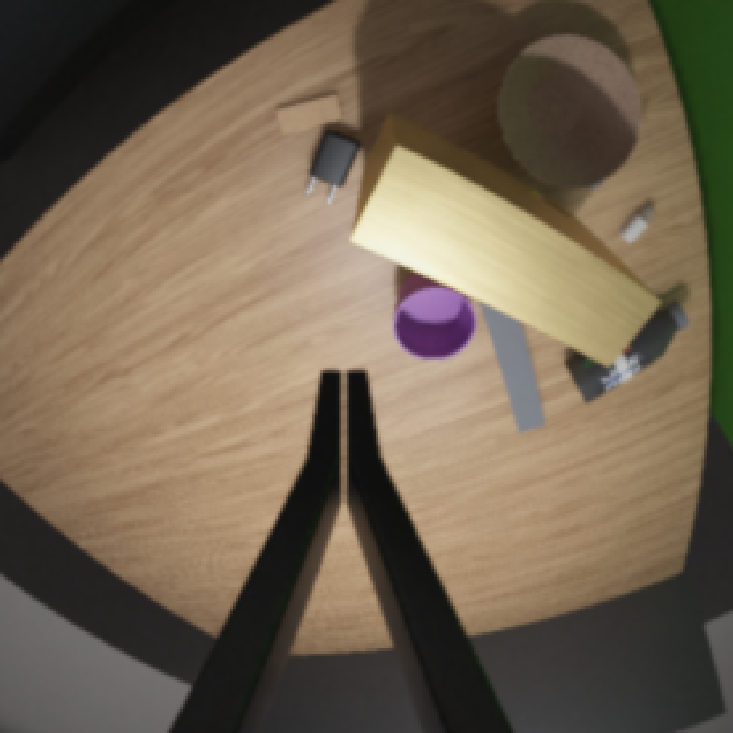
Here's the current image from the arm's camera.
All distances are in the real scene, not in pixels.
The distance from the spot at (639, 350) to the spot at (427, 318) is 217 mm.
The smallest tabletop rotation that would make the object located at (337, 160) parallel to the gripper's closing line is 68°.
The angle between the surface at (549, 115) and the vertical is 89°.
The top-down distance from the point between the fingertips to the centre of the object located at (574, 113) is 162 mm.
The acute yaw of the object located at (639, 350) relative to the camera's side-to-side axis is 40°.
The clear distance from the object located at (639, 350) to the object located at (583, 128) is 162 mm.
